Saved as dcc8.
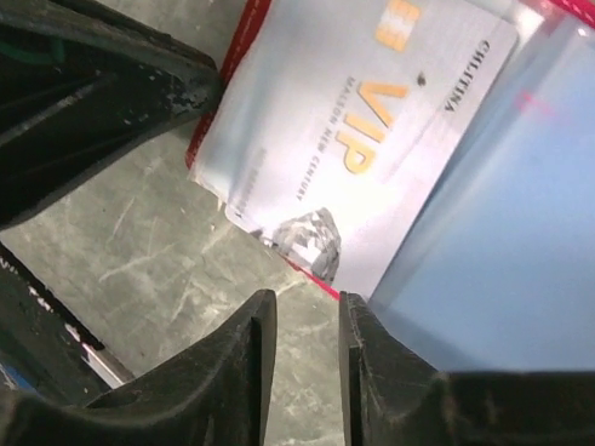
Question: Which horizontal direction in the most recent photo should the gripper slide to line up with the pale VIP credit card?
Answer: Right.

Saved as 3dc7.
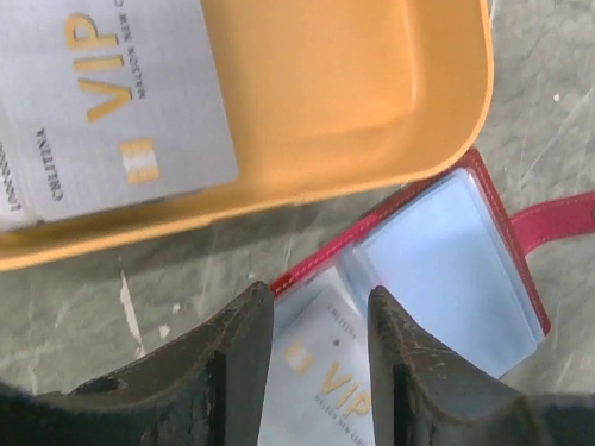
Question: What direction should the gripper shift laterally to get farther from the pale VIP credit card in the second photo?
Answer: Right.

